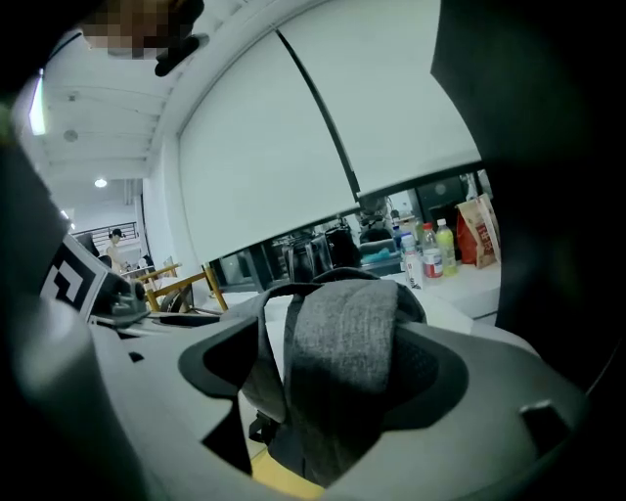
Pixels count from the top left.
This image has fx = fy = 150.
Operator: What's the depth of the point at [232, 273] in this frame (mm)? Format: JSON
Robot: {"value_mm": 1561}
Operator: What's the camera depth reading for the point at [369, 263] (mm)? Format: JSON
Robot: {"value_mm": 775}
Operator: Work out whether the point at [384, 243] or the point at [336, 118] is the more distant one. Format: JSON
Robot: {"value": "point at [384, 243]"}
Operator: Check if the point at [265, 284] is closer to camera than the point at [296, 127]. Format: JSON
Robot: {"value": false}
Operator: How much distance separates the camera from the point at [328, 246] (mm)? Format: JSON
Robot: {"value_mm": 604}
